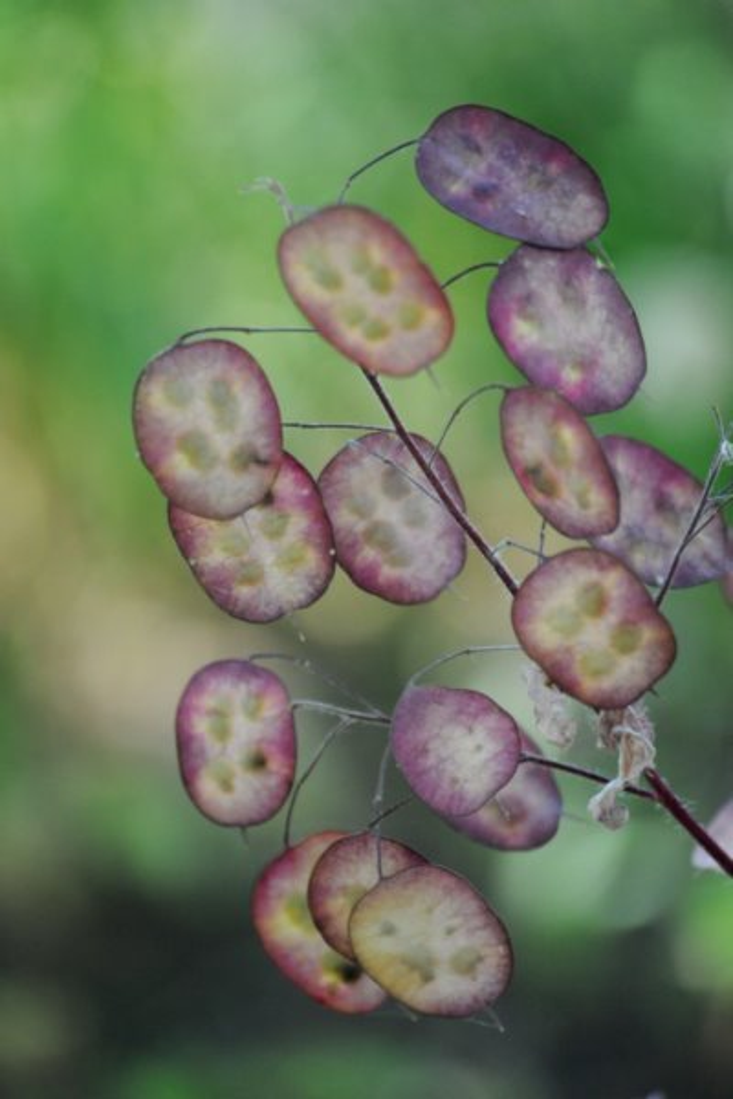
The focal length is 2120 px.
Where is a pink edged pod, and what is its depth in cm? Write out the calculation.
Location: (510, 178)
Endpoints: (424, 136), (605, 222)
Apparent span = √((605 - 424)² + (222 - 136)²) = 200 px
Actual span ≈ 4.1 cm
Depth = focal length · actual span / apparent span = 2120 · 4.1 / 200 = 43.5 cm
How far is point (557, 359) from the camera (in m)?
0.441
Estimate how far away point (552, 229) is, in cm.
43.1
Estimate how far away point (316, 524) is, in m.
0.445
